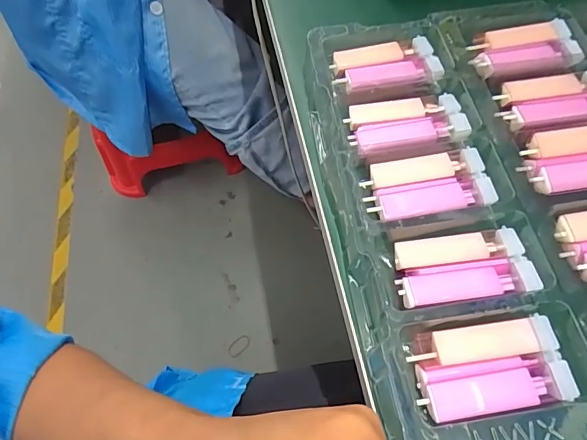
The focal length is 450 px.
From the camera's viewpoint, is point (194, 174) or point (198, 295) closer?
point (198, 295)

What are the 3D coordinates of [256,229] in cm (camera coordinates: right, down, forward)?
(-9.7, 2.5, 116.9)

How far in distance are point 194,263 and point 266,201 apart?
0.792 feet

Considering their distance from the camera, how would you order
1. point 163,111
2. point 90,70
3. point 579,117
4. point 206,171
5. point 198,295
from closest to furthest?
1. point 579,117
2. point 90,70
3. point 163,111
4. point 198,295
5. point 206,171

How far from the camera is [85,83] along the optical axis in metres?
0.842

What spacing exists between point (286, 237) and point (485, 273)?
914mm

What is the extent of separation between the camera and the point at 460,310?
0.227 meters

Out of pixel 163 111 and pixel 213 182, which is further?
pixel 213 182

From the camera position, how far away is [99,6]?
697 millimetres

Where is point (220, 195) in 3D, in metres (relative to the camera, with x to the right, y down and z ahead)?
(-0.194, -0.064, 1.208)

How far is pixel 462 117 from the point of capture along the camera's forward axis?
290 mm

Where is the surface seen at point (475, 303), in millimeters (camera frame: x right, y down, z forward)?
(92, 42, 228)

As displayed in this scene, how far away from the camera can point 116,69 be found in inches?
31.02

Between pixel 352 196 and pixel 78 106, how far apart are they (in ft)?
2.924

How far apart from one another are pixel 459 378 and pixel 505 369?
0.073 feet

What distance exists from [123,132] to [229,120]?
0.220 m

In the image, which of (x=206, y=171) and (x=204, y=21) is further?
(x=206, y=171)

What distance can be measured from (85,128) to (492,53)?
131.1cm

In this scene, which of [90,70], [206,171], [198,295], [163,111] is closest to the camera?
[90,70]

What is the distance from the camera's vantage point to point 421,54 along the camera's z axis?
0.322 meters

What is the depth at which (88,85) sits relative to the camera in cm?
84.4

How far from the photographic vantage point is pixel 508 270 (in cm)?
23.8

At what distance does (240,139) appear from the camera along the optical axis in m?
0.862
